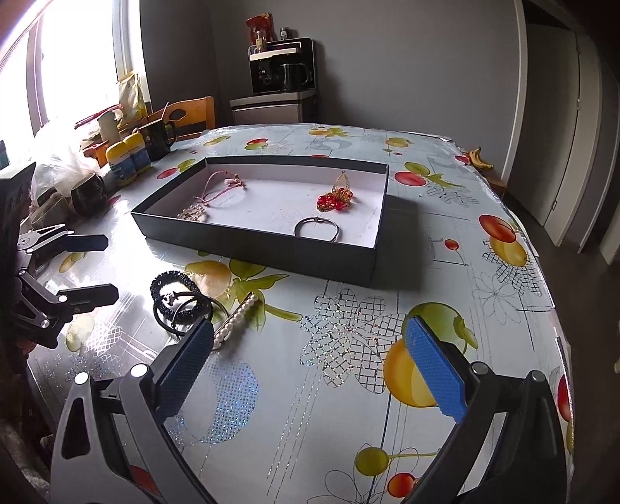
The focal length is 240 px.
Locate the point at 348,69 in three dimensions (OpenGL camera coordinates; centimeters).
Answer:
(23.6, 106.8, -105.8)

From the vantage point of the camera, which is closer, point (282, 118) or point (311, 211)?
point (311, 211)

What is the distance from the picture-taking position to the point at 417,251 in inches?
8.47

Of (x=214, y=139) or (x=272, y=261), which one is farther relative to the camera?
(x=214, y=139)

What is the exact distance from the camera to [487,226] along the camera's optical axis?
0.238 meters

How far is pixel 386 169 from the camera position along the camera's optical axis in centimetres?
27.2

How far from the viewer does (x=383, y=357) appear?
0.143 m

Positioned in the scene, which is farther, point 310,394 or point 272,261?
point 272,261

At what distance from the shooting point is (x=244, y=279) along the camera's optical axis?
205mm

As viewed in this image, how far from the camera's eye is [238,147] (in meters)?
0.512

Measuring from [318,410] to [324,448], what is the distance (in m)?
0.025

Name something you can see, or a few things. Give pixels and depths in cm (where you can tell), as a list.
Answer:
- pearl hair clip [235,320]: 16.6 cm
- pink cord bracelet [225,186]
- shallow black box [271,248]: 19.4 cm
- silver bangle [317,229]
- fruit-print oilcloth [349,388]: 13.0 cm
- dark beaded bracelet [169,280]

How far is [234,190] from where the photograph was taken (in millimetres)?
328

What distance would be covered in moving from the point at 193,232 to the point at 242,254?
0.059 meters

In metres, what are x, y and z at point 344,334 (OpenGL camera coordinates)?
(0.026, -0.056, -0.159)

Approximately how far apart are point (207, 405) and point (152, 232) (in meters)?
0.219

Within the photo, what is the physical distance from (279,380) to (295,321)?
47 mm

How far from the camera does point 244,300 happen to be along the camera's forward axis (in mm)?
181
